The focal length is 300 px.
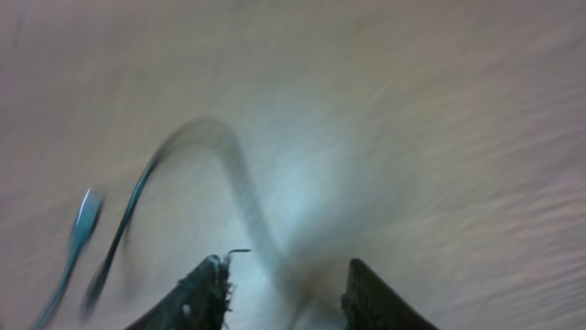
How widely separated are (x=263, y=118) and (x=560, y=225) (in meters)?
0.262

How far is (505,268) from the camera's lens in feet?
0.768

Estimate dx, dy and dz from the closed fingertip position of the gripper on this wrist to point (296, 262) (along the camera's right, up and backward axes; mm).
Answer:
(5, -47, -149)

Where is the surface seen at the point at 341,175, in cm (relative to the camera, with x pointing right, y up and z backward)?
(4.3, -1.1, -25.6)

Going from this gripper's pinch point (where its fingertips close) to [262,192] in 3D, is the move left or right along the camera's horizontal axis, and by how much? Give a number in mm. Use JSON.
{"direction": "left", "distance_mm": 24}

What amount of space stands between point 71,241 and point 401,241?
0.282 m

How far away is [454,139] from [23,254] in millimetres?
389

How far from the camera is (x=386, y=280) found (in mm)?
237

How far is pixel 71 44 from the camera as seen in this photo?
0.297 meters

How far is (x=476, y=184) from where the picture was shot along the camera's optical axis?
24.8cm

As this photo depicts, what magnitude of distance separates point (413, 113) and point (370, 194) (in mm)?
84

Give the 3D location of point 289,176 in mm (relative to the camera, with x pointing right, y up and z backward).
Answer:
(-1, -11, -258)

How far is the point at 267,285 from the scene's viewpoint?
9.49 inches

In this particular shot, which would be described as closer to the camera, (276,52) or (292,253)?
(292,253)

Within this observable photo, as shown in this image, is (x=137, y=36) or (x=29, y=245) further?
(x=137, y=36)

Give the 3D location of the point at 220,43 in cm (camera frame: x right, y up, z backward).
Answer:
(-6.8, 11.6, -28.8)

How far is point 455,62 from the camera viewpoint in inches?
10.70

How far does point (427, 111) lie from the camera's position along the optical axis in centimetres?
26.4

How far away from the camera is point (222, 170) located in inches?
10.33

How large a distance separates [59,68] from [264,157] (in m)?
0.227

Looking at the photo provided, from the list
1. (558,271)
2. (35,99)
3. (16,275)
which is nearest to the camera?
(558,271)

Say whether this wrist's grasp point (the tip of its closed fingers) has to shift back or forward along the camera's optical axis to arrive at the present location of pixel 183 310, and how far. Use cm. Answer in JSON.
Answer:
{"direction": "back", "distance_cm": 3.3}

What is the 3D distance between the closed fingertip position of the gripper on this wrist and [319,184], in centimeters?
16.3

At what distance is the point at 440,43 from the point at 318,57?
0.379ft

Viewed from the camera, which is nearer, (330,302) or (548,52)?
(330,302)

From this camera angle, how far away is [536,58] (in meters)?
0.268

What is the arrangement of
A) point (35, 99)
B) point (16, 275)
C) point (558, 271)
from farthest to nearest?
point (35, 99)
point (16, 275)
point (558, 271)
